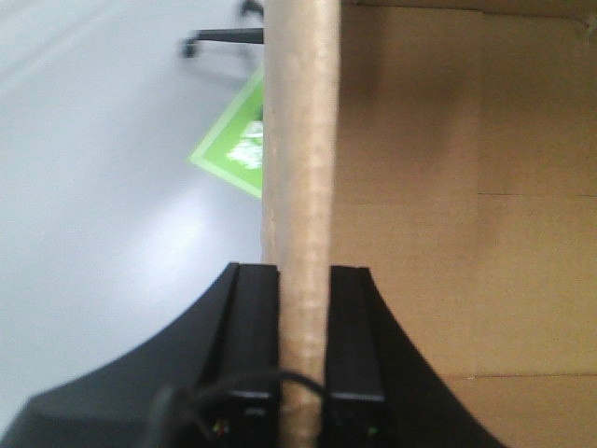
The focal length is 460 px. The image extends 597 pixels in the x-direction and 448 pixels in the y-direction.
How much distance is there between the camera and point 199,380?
0.237 feet

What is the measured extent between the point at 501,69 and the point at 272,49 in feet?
0.834

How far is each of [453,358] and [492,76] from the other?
0.679ft

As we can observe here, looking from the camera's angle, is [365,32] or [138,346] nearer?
[138,346]

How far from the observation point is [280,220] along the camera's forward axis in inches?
4.42

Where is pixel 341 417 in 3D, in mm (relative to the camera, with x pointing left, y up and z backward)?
(-9, -35, -75)

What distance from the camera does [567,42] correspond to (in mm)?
378

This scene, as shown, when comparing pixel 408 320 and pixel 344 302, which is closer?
pixel 344 302

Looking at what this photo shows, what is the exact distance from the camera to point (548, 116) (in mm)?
327

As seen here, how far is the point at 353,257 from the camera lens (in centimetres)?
32.2

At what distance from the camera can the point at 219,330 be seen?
8.6cm

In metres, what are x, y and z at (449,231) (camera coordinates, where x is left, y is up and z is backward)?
(-0.109, -0.019, -0.310)

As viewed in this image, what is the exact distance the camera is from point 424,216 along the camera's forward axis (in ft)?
1.004

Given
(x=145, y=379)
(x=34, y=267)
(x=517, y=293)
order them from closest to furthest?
(x=145, y=379) < (x=517, y=293) < (x=34, y=267)

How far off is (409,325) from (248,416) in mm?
289

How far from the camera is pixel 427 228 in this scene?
1.019 ft

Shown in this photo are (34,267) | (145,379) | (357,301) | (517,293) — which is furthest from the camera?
(34,267)

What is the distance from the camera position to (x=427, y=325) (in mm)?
347

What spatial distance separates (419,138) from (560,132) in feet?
0.386

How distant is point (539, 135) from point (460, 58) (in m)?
0.078

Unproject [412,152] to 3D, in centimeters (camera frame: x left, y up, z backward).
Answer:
(-8.4, 3.3, -30.6)

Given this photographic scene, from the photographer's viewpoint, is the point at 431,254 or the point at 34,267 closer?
the point at 431,254

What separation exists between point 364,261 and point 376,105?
10.9 centimetres
